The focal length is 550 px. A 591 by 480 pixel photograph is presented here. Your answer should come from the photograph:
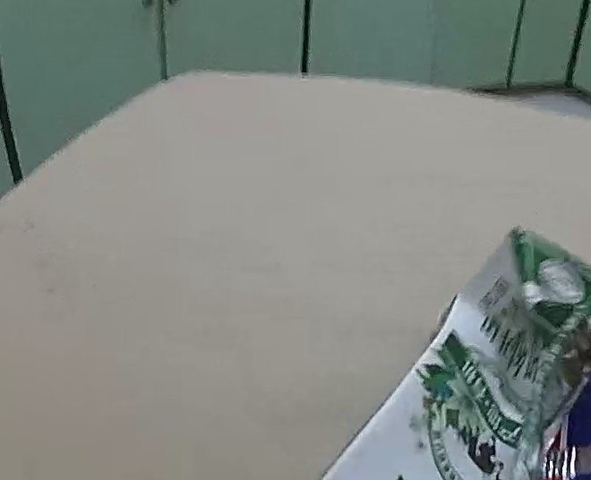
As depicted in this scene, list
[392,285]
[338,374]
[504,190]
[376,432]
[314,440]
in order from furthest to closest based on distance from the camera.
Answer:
[504,190]
[392,285]
[338,374]
[314,440]
[376,432]

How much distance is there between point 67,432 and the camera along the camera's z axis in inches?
6.05

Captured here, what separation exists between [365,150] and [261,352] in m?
0.169

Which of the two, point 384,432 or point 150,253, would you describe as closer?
point 384,432

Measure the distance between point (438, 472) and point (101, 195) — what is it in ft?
0.778

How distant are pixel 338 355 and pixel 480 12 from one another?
1.972m

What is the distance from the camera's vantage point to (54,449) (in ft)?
0.489

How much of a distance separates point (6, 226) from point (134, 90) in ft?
4.084

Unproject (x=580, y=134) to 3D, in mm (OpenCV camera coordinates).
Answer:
(197, -85, 355)

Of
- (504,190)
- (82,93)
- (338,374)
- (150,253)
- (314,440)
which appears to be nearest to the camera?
(314,440)

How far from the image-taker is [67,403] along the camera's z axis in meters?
0.164

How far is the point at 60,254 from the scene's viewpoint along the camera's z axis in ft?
0.782

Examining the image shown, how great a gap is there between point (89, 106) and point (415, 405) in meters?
1.438

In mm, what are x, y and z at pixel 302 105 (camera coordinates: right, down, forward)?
(2, -96, 385)

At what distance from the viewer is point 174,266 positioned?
0.731 ft

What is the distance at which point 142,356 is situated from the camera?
0.589ft

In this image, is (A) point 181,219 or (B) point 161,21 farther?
(B) point 161,21

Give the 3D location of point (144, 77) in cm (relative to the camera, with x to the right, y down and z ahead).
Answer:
(-41.5, -44.8, 141.0)

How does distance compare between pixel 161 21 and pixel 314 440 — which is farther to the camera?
pixel 161 21

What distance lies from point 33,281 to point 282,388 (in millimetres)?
130

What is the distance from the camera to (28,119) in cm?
128.5

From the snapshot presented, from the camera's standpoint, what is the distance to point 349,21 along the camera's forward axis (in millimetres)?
1616

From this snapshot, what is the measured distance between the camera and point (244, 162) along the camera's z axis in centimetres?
30.3
